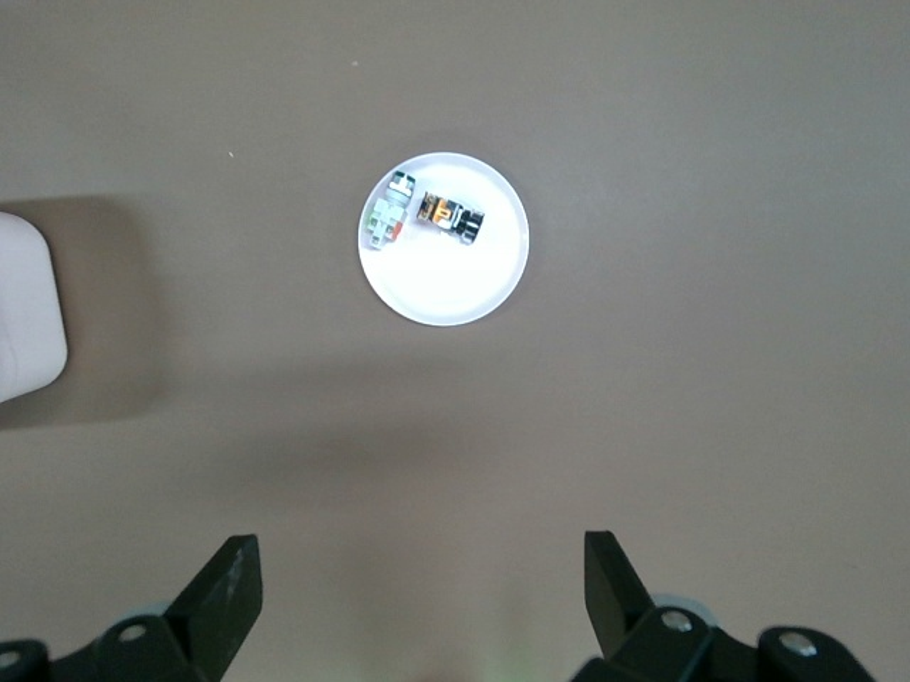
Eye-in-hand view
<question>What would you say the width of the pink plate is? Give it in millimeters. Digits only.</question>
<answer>187</answer>
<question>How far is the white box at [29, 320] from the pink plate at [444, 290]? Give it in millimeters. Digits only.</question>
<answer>434</answer>
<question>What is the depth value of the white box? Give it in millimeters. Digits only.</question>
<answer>566</answer>
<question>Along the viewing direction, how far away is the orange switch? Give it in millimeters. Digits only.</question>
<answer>573</answer>
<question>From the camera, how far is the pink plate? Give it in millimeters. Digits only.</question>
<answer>615</answer>
